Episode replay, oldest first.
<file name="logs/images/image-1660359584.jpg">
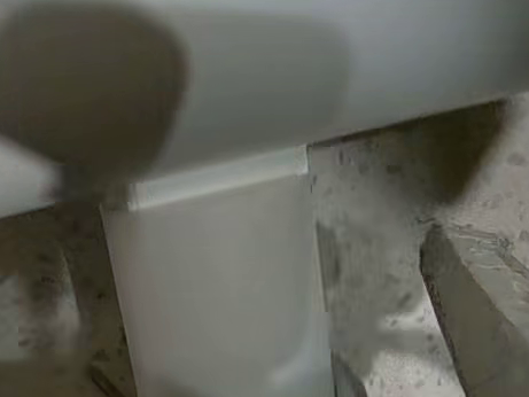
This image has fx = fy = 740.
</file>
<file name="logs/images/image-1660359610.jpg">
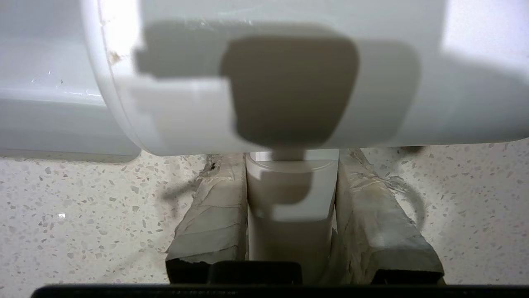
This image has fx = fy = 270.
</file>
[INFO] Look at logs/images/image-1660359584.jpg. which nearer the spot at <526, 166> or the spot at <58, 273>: spot at <58, 273>
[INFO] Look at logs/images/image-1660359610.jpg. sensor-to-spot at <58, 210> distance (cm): 18.7
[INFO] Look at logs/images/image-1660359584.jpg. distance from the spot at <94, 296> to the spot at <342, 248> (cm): 6.1
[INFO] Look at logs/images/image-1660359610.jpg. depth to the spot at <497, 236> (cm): 21.5
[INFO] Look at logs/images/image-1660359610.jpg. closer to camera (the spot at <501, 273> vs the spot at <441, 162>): spot at <441, 162>
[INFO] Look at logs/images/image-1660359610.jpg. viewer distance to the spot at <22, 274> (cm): 19.9
